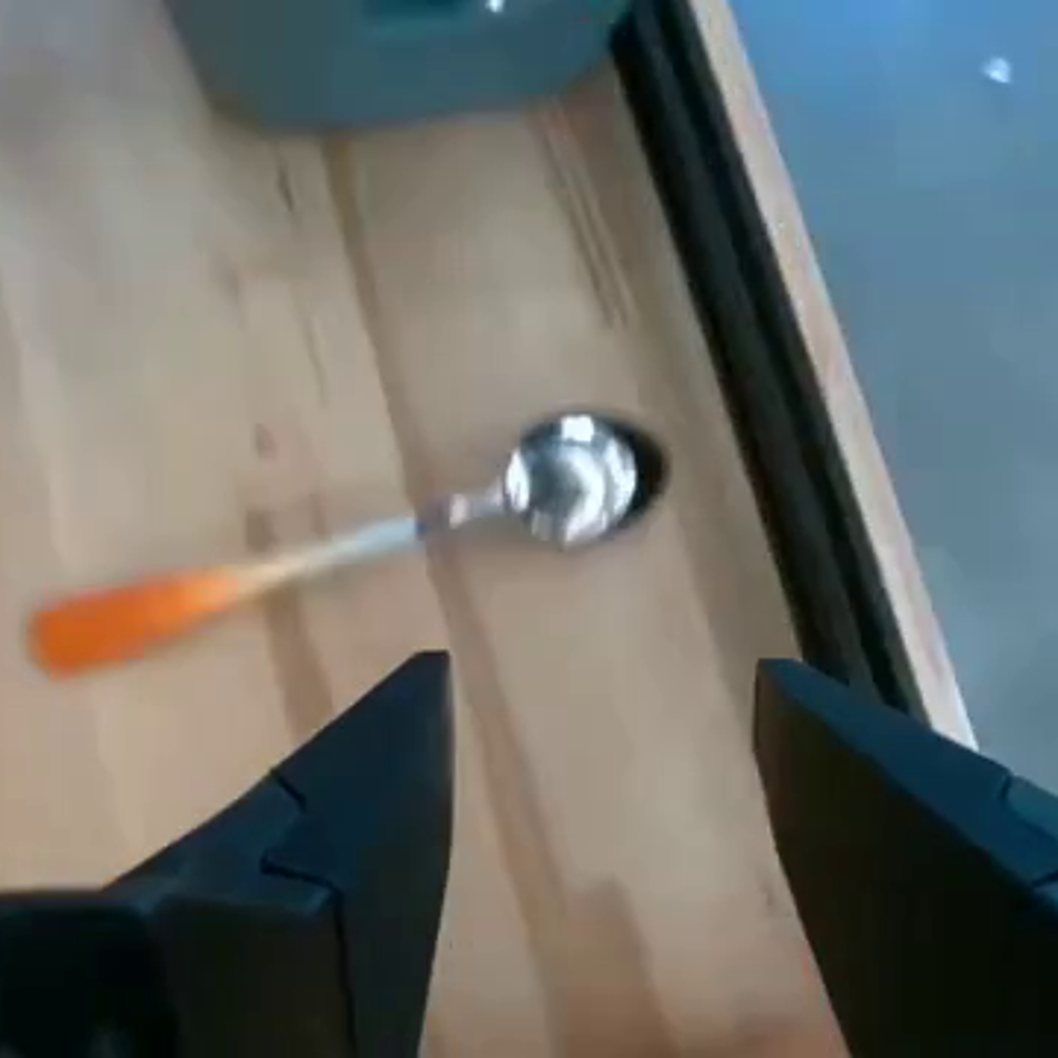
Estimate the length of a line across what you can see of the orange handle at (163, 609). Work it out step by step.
Actual size ≈ 5.3 cm
Edges: (32, 648), (250, 585)
Size in the image = √((250 - 32)² + (648 - 585)²) = 227 px
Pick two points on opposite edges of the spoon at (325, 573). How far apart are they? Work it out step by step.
Actual size ≈ 16.6 cm
Edges: (60, 673), (660, 447)
Size in the image = √((660 - 60)² + (673 - 447)²) = 641 px
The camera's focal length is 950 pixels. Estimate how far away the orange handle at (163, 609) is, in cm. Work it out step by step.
Distance from the camera = focal length × actual size / size in the image = 950 × 5.3 / 227 = 22.2 cm
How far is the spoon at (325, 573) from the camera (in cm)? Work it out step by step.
Distance from the camera = focal length × actual size / size in the image = 950 × 16.6 / 641 = 24.6 cm
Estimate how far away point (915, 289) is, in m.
1.27
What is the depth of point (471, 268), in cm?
27.0
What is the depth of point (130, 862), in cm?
22.4
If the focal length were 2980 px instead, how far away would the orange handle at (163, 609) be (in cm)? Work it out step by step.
Distance from the camera = focal length × actual size / size in the image = 2980 × 5.3 / 227 = 69.6 cm
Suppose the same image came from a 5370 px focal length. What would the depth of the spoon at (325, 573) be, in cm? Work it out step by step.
Distance from the camera = focal length × actual size / size in the image = 5370 × 16.6 / 641 = 139.1 cm
